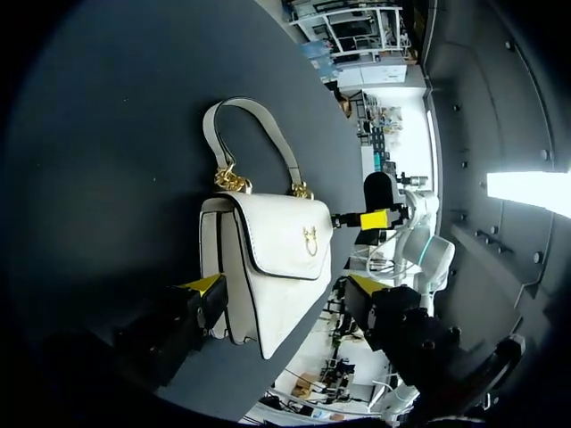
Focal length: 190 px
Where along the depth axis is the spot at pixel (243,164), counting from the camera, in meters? 0.191 metres
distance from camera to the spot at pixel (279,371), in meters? 0.264 metres
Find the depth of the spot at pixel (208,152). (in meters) 0.149 metres
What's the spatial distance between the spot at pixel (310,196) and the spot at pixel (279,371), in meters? 0.336 metres
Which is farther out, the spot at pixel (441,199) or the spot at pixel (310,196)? the spot at pixel (441,199)
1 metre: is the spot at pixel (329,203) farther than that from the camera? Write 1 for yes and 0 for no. 0
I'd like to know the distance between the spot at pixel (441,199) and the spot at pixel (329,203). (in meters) 5.856 metres
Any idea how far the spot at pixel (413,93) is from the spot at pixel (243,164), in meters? 6.184 metres
